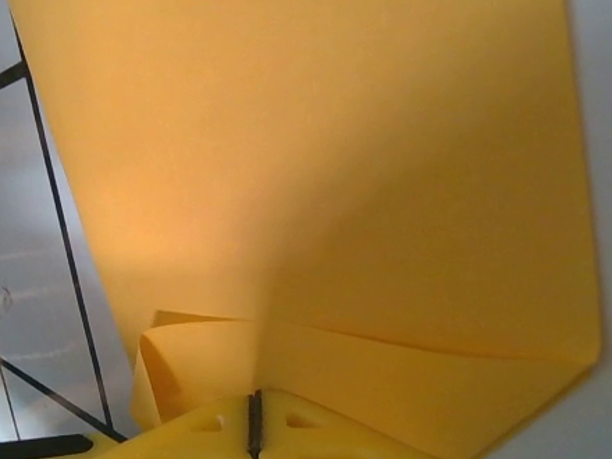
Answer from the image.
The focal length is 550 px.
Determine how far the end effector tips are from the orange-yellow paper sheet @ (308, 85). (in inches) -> approximately 2 inches
